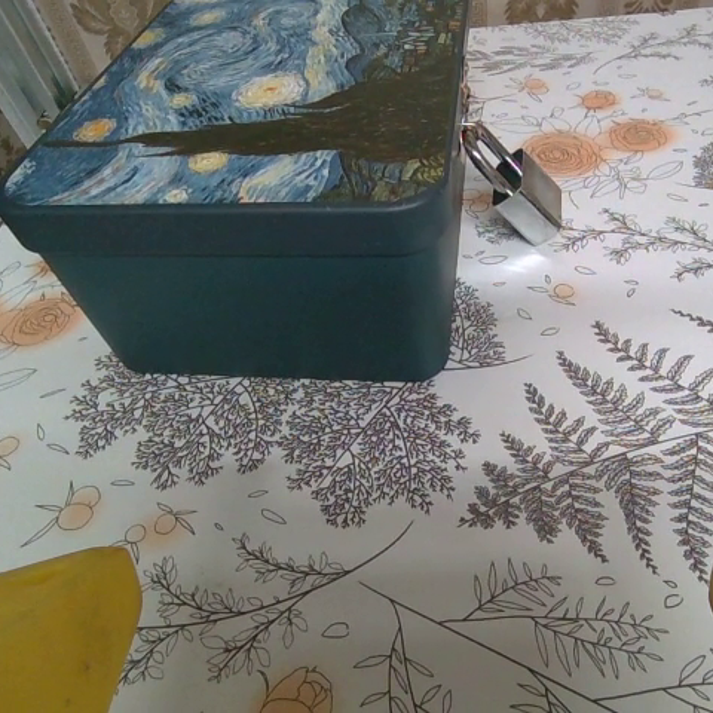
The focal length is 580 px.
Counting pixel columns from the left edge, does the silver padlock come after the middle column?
yes

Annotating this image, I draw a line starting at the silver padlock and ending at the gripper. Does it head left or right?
left

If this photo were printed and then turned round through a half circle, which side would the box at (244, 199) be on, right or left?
right

